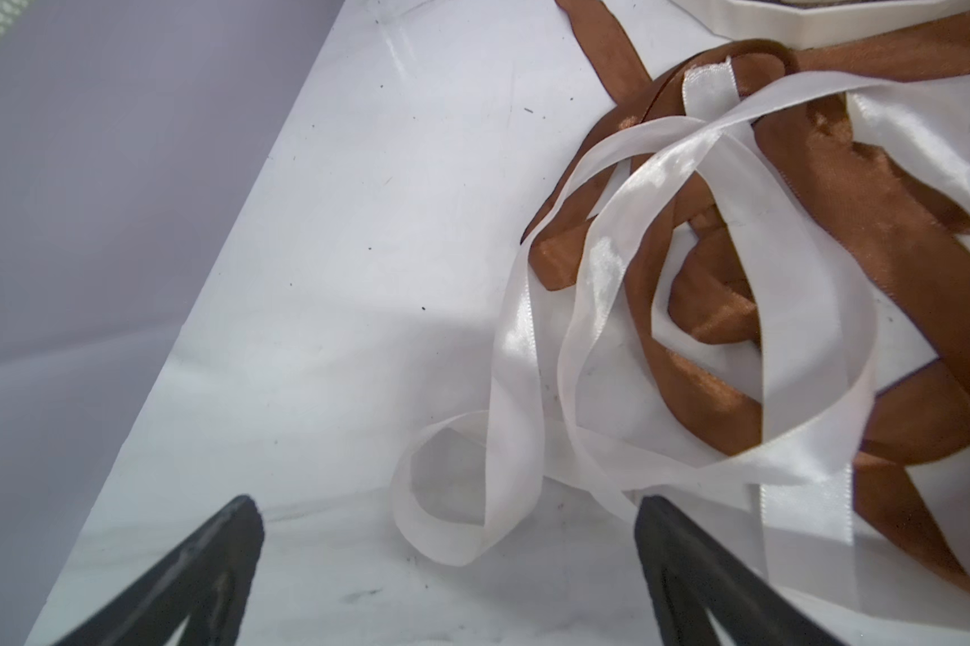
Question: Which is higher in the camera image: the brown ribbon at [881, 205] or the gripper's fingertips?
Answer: the brown ribbon at [881, 205]

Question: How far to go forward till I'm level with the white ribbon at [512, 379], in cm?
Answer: 6.4

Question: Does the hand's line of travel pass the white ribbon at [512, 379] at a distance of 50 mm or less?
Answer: yes

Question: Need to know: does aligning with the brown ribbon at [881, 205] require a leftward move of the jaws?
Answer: no

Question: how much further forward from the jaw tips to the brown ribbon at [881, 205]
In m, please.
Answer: 0.064

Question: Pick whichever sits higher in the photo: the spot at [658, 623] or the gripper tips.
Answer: the gripper tips

